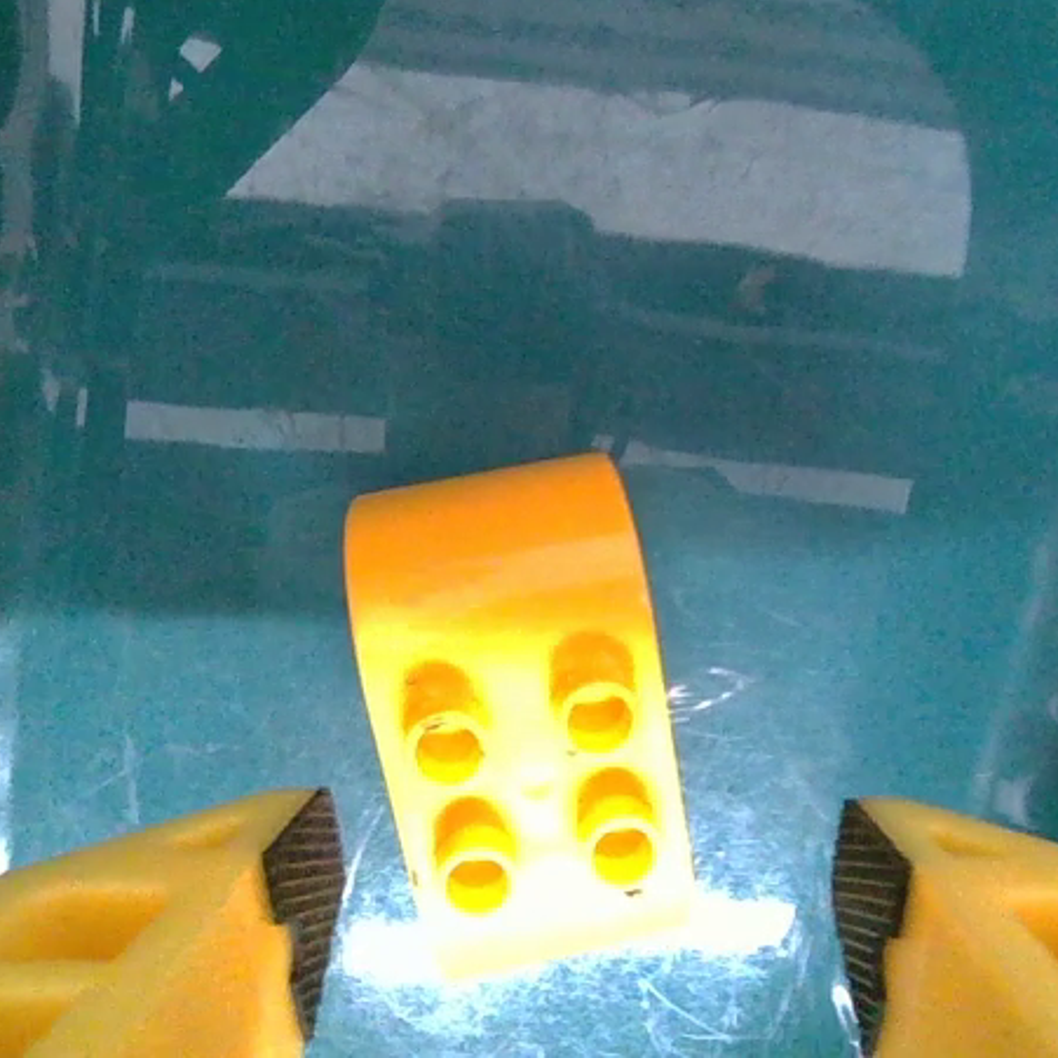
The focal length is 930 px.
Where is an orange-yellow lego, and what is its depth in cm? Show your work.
Position in the image: (514, 707)
Edges: (473, 477), (567, 955)
Span in the image = sqrt((567 - 473)**2 + (955 - 477)**2) = 487 px
Actual span ~ 5.6 cm
Distance from the camera = focal length * actual span / span in the image = 930 * 5.6 / 487 = 10.7 cm
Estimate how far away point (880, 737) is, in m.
0.125
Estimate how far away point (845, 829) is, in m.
0.091
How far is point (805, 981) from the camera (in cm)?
13.2
